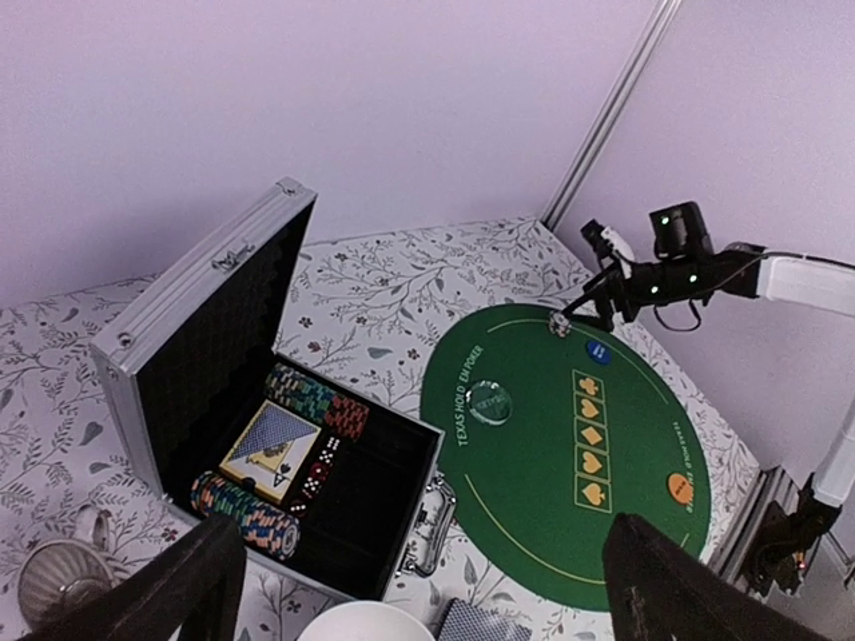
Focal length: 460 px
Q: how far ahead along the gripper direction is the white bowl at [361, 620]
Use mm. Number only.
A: 107
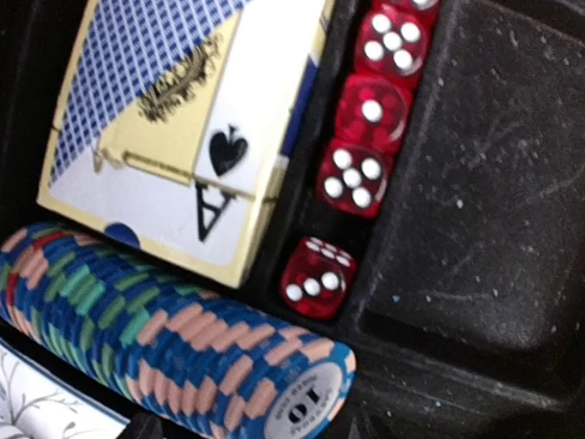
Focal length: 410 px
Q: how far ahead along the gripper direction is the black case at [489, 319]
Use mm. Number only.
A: 17
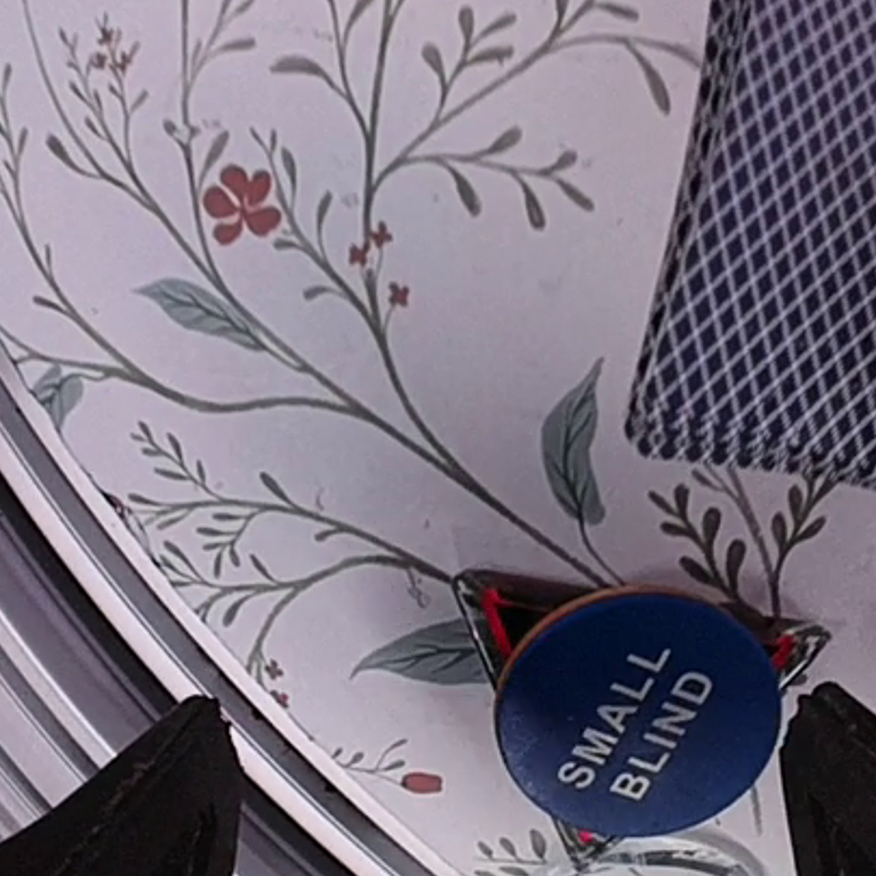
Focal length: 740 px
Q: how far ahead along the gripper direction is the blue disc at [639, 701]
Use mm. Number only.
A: 13
